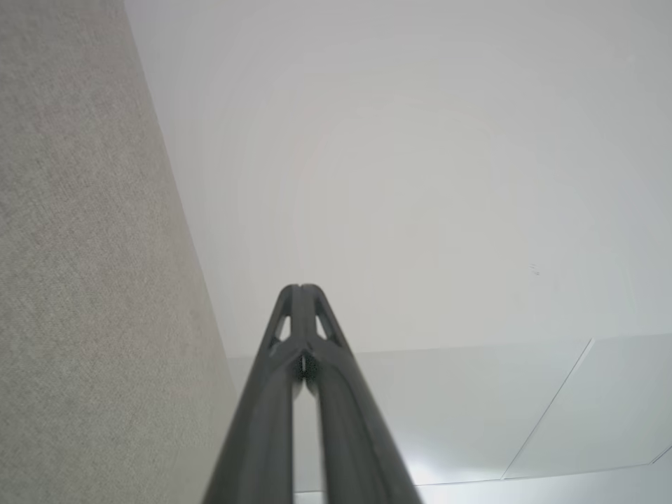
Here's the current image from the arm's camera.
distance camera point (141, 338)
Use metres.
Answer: 0.265 m.
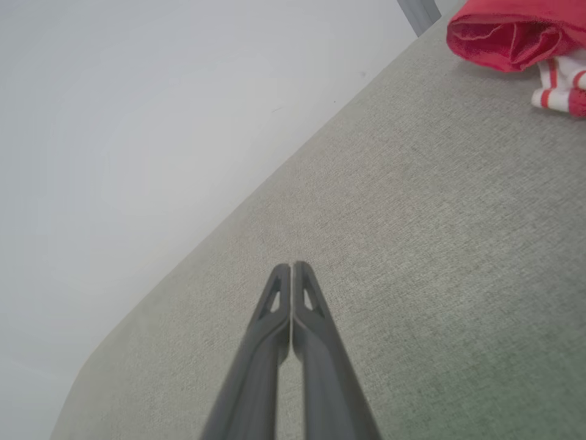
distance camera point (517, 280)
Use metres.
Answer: 0.139 m.
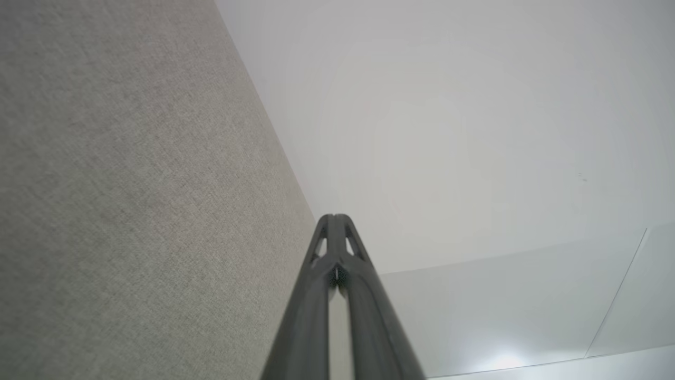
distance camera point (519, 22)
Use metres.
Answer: 0.422 m.
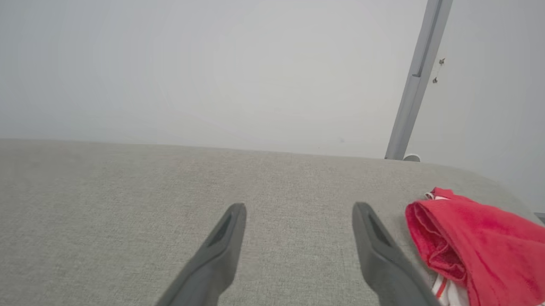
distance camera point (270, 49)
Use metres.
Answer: 0.515 m.
